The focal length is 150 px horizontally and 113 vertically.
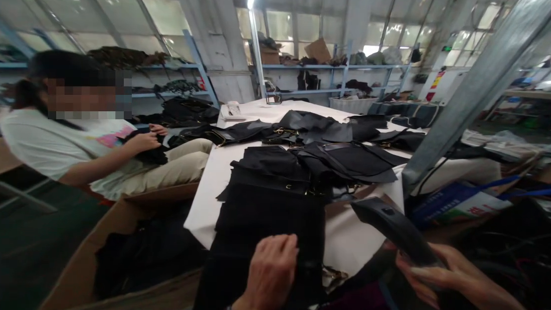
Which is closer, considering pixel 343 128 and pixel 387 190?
pixel 387 190

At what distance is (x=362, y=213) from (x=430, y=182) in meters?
0.63

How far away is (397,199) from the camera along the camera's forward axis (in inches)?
14.87

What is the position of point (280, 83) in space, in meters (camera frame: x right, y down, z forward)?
(0.167, -2.211, 3.826)

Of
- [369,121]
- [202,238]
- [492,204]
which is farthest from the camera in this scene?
[369,121]

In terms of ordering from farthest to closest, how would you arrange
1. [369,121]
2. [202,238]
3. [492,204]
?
[369,121]
[492,204]
[202,238]

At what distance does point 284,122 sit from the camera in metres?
0.95

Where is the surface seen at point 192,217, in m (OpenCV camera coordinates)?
(-0.207, 0.213, 0.422)

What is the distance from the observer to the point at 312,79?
3.56 m

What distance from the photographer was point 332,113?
55.22 inches

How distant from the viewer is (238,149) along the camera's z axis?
816 millimetres

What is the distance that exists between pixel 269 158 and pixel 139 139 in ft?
2.03

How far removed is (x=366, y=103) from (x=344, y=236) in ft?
12.23

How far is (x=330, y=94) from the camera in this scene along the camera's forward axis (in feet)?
13.51

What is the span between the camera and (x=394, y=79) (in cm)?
393.5

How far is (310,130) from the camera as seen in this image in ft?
2.57

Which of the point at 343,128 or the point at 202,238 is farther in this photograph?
the point at 343,128

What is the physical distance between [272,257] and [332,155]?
0.43 meters

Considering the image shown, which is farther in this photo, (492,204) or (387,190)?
(492,204)

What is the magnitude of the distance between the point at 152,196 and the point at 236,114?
105.7 centimetres

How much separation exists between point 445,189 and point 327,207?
0.77m

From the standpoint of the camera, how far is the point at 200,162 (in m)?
0.90

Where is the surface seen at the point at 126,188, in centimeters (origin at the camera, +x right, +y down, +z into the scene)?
(-75.0, 23.2, 92.4)
